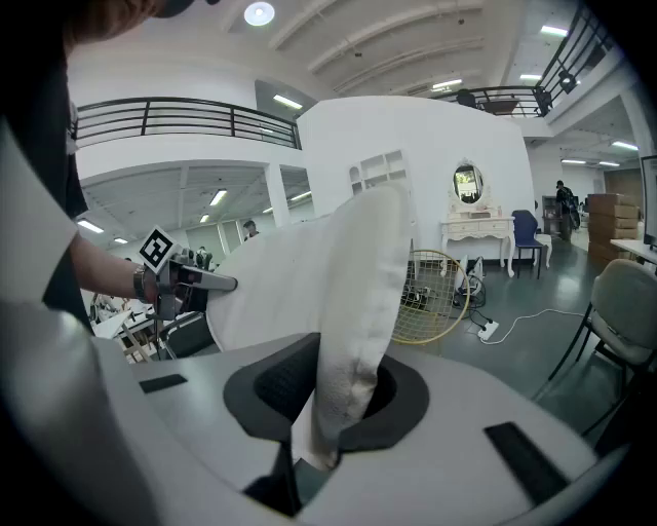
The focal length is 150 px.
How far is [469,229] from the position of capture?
152.7cm

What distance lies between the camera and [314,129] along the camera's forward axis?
278.3 cm

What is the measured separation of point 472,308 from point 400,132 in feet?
8.404

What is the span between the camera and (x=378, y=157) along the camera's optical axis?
214.9 centimetres

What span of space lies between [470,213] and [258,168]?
13.679 feet

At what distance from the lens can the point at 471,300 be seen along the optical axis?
1226mm

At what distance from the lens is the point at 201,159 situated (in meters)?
1.740

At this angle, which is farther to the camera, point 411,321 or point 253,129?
point 253,129

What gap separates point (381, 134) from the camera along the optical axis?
6.775 feet

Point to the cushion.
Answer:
[349,307]

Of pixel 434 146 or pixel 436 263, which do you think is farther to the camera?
pixel 436 263

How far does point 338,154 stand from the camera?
105.06 inches

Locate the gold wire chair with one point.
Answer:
(436, 295)

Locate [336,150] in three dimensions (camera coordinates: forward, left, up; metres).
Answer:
(2.668, -0.122, 2.137)

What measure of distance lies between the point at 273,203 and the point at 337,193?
1275mm

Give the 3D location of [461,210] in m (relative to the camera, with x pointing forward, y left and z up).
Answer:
(1.755, -1.847, 0.707)

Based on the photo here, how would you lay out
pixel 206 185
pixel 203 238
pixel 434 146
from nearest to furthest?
pixel 434 146, pixel 206 185, pixel 203 238

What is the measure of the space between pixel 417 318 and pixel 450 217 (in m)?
1.588

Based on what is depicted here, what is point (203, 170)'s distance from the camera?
7.745 ft
